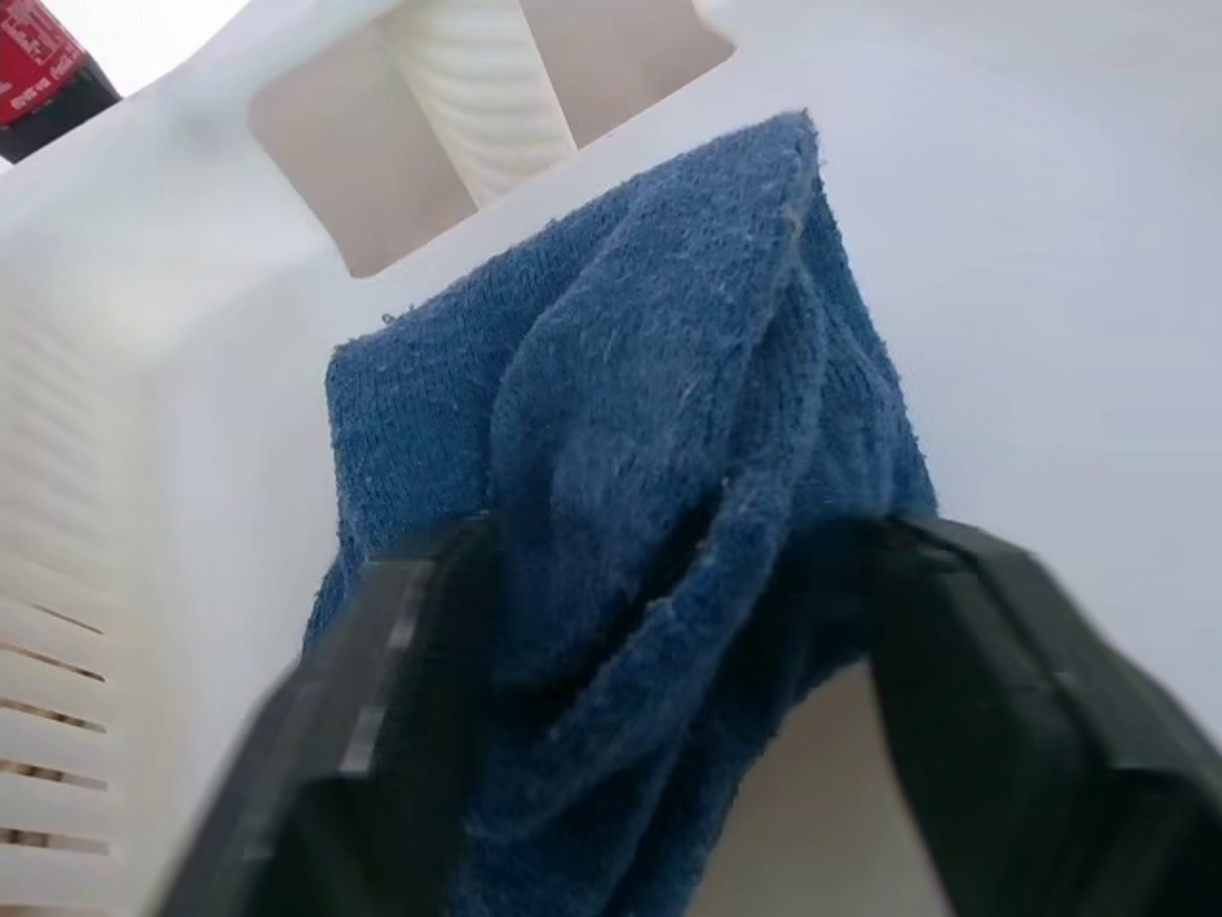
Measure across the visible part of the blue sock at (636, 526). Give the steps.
Physical span ~ 8.0 cm
Endpoints: (492, 260), (759, 754)
Apparent span = sqrt((759 - 492)**2 + (754 - 260)**2) = 562 px
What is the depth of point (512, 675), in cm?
8.6
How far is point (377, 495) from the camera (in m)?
0.112
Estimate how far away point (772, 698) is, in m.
0.086
